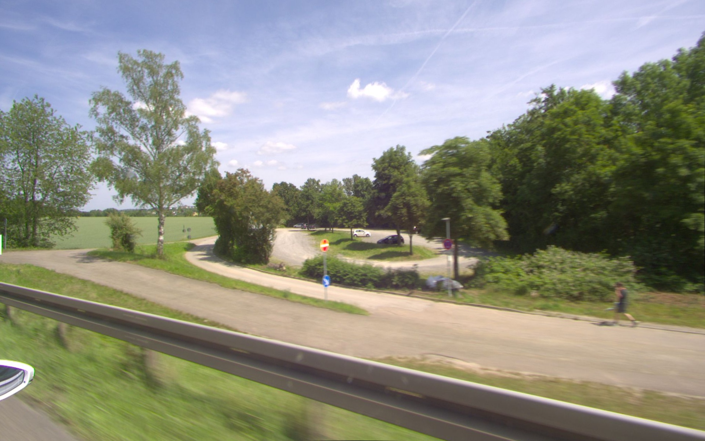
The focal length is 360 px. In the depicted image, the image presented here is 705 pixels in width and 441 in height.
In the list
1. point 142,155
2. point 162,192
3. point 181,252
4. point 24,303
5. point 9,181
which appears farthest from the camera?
point 181,252

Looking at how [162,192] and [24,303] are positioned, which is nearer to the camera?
[24,303]

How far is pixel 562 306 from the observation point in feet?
58.0

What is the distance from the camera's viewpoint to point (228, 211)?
3816 cm

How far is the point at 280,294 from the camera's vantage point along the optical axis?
18723mm

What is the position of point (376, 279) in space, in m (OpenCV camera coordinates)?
(1.47, 3.07, 22.25)

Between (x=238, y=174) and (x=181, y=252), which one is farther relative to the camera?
(x=181, y=252)

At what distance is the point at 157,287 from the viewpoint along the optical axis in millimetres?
19119

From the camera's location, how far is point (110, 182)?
26665mm

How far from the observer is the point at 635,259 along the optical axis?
2144 centimetres

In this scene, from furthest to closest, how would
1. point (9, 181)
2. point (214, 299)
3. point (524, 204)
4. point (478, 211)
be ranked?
point (9, 181) → point (524, 204) → point (478, 211) → point (214, 299)

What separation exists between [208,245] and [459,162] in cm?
4774

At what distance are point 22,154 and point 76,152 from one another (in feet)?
15.4

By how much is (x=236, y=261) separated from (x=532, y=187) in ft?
94.4

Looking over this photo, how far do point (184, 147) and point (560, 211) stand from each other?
31060 millimetres

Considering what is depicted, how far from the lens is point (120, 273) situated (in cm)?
2222

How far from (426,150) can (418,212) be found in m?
14.0

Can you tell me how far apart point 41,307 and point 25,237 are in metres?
44.9

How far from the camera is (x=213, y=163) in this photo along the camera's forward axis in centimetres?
3092

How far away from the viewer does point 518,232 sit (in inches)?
1709

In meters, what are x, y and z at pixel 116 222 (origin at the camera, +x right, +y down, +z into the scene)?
(-23.64, -0.50, 36.10)

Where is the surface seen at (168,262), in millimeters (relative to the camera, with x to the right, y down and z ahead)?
(-12957, 2410, 25287)

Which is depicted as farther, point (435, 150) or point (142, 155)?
point (142, 155)
